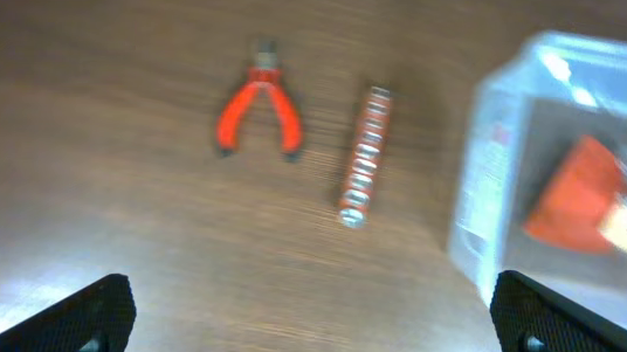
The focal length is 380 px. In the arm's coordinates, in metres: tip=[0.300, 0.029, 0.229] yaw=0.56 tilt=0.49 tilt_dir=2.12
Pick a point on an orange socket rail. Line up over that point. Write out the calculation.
Orange socket rail: at (373, 121)
Spot straight below the gripper: (314, 207)
Error right in the image ≈ 0.051 m
Error up in the image ≈ 0.076 m
Image right, in the arm's axes = (cos(yaw), sin(yaw)) = (cos(0.56), sin(0.56)) = (0.847, 0.531)
Image up, in the arm's axes = (-sin(yaw), cos(yaw)) = (-0.531, 0.847)
Move = error right · image right + error up · image up = 0.051 · (0.847, 0.531) + 0.076 · (-0.531, 0.847) = (0.003, 0.091) m
New position = tip + move = (0.300, 0.029) + (0.003, 0.091) = (0.303, 0.120) m
Length of the move = √(0.003² + 0.091²) = 0.091 m
Lined up before moving (within 0.02 m)? 0.091 ≥ 0.02, so no
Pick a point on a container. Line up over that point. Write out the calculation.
Container: at (599, 88)
Spot straight below the gripper: (314, 207)
Error right in the image ≈ 0.222 m
Error up in the image ≈ 0.098 m
Image right, in the arm's axes = (cos(yaw), sin(yaw)) = (cos(0.56), sin(0.56)) = (0.847, 0.531)
Image up, in the arm's axes = (-sin(yaw), cos(yaw)) = (-0.531, 0.847)
Move = error right · image right + error up · image up = 0.222 · (0.847, 0.531) + 0.098 · (-0.531, 0.847) = (0.136, 0.201) m
New position = tip + move = (0.300, 0.029) + (0.136, 0.201) = (0.436, 0.230) m
Length of the move = √(0.136² + 0.201²) = 0.243 m
Lined up before moving (within 0.02 m)? 0.243 ≥ 0.02, so no
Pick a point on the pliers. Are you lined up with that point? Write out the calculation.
Pliers: at (263, 74)
Spot straight below the gripper: (314, 207)
Error right in the image ≈ -0.045 m
Error up in the image ≈ 0.116 m
Image right, in the arm's axes = (cos(yaw), sin(yaw)) = (cos(0.56), sin(0.56)) = (0.847, 0.531)
Image up, in the arm's axes = (-sin(yaw), cos(yaw)) = (-0.531, 0.847)
Move = error right · image right + error up · image up = -0.045 · (0.847, 0.531) + 0.116 · (-0.531, 0.847) = (-0.100, 0.074) m
New position = tip + move = (0.300, 0.029) + (-0.100, 0.074) = (0.200, 0.103) m
Length of the move = √((-0.100)² + 0.074²) = 0.124 m
Lined up (within 0.02 m)? 0.124 ≥ 0.02, so no
